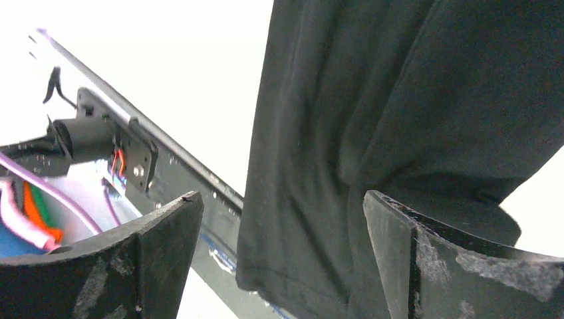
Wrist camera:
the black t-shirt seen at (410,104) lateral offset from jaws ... 7.8 cm right
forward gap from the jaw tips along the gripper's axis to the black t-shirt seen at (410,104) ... 6.0 cm
